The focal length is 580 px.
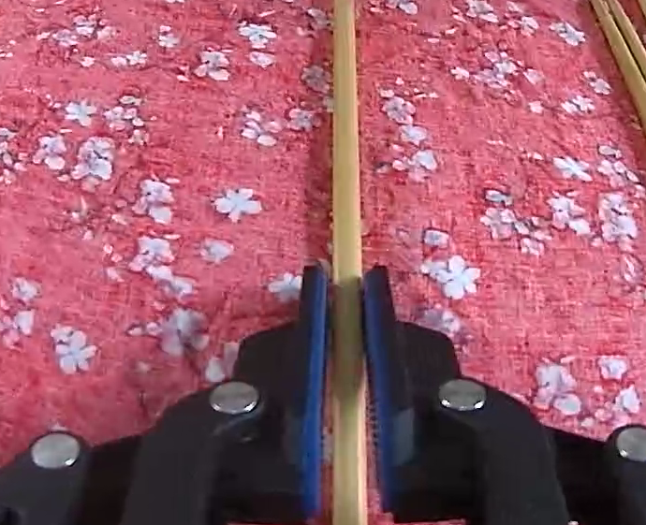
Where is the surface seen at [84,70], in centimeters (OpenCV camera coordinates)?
(-7.6, -5.7, 16.3)

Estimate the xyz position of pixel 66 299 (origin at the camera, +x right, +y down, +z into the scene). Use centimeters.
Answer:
(-6.1, 1.1, 12.9)

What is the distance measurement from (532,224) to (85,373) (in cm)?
11.3

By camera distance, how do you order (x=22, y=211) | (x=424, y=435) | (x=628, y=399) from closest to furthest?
(x=424, y=435)
(x=628, y=399)
(x=22, y=211)

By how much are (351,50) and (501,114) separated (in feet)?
0.159

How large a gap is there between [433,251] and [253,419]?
7.5 centimetres

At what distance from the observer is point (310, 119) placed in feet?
0.508

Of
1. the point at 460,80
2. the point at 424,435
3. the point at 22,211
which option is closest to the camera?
the point at 424,435

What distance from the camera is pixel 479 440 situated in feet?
0.225

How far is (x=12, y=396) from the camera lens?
0.117m

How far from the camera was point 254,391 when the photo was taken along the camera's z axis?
0.077 meters

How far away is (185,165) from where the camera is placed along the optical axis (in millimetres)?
147

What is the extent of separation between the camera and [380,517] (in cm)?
10.9

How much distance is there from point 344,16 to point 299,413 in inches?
5.32

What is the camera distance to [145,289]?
131 mm

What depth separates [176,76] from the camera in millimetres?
161

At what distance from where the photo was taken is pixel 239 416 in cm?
7.3

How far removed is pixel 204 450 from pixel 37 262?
0.295ft

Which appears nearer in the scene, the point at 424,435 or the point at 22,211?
the point at 424,435

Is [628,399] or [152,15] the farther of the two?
[152,15]

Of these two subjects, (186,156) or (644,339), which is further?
(186,156)

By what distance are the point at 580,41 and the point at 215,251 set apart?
0.140 meters

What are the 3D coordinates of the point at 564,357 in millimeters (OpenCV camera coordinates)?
(55, 24, 124)
